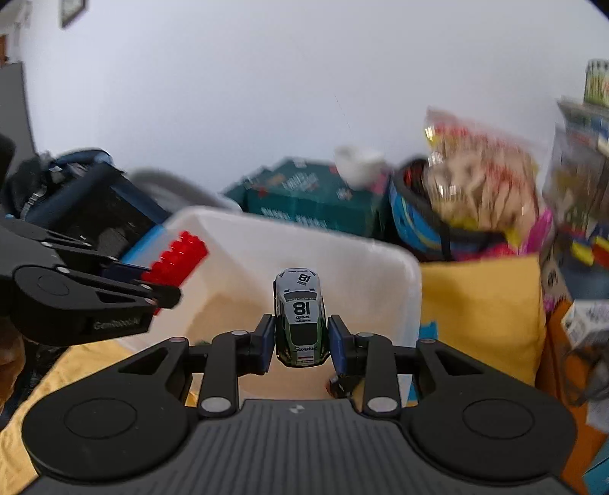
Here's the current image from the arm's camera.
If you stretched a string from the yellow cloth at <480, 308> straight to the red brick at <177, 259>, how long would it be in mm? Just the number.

356

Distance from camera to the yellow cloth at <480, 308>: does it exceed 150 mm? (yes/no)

Yes

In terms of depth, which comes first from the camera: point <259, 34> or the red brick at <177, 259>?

red brick at <177, 259>

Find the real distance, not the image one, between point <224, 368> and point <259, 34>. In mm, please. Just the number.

690

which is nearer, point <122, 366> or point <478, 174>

point <122, 366>

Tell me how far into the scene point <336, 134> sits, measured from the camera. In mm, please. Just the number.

585

